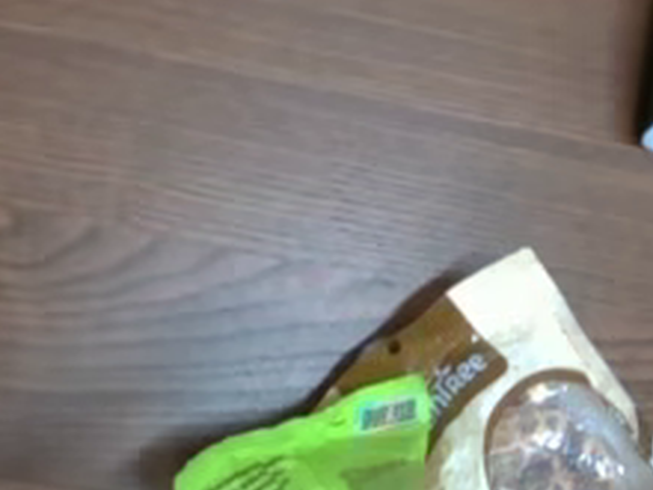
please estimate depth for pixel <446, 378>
Maybe 41.5 cm.
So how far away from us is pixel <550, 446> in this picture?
I'd say 39.7 cm.
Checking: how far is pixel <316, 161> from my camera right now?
Pixel <316, 161> sits about 48.9 cm away.
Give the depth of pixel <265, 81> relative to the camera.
49.0 cm.
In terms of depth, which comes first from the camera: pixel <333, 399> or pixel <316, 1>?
Pixel <333, 399>, I think.
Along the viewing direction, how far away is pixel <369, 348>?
I'd estimate 47.8 cm.
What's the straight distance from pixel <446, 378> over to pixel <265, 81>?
It's about 17.9 cm.
